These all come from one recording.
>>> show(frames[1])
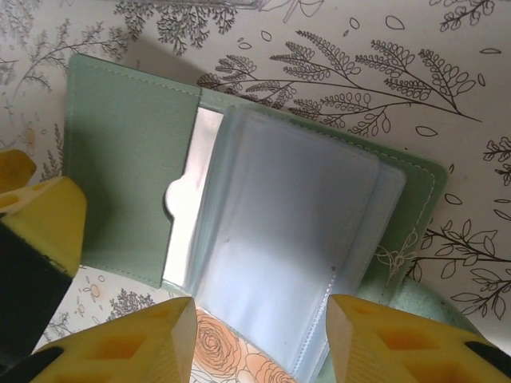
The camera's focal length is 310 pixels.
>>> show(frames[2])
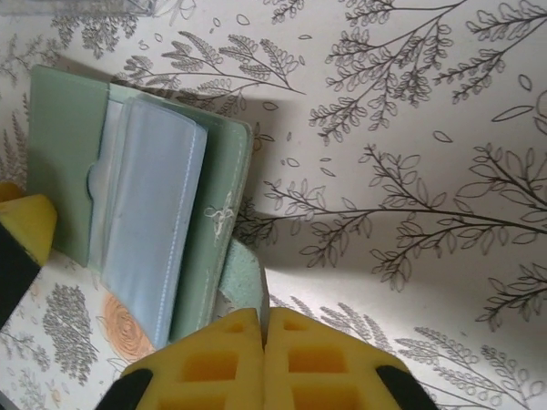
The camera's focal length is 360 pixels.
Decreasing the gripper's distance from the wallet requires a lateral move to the left.
